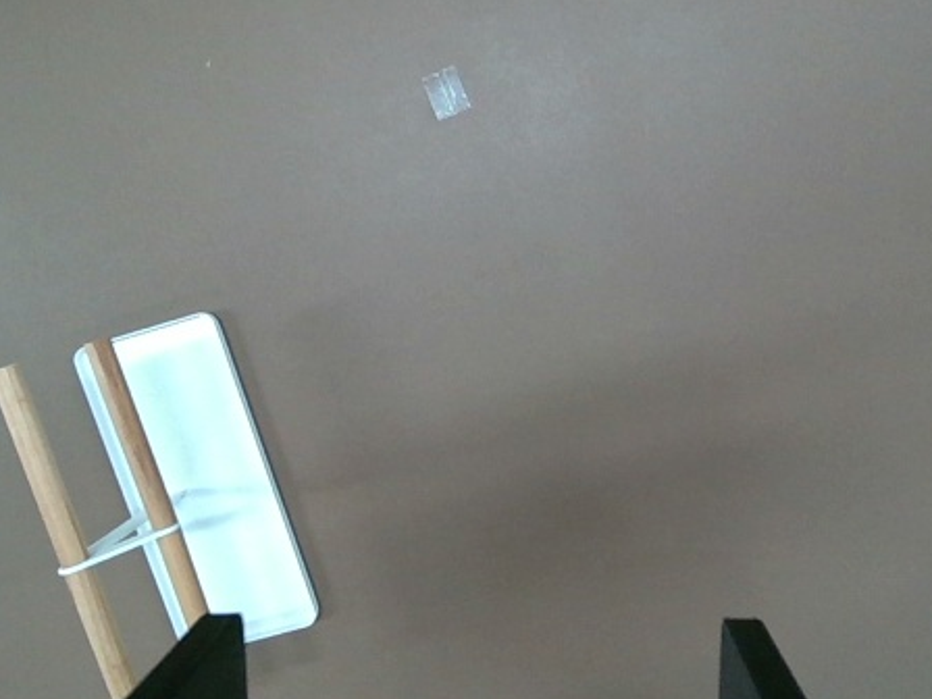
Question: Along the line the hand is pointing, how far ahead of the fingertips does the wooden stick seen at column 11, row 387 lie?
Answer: 22.8 cm

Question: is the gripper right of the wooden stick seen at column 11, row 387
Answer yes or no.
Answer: yes

